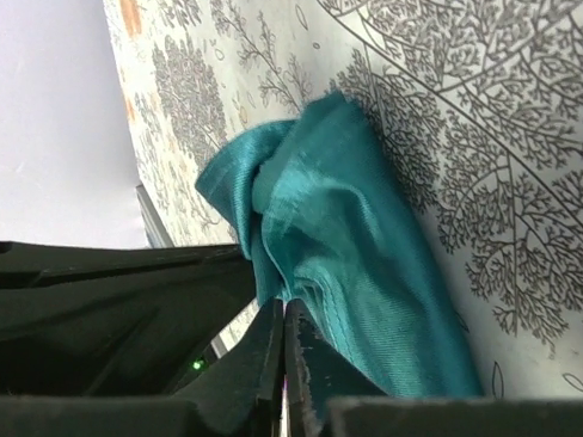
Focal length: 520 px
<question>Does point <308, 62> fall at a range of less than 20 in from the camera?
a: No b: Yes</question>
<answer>b</answer>
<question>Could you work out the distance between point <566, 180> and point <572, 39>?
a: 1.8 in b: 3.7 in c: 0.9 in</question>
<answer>c</answer>
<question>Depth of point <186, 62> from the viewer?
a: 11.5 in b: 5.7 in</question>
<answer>a</answer>
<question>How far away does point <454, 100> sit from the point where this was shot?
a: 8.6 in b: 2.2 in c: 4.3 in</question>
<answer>c</answer>
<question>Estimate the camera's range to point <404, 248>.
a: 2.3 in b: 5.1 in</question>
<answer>b</answer>
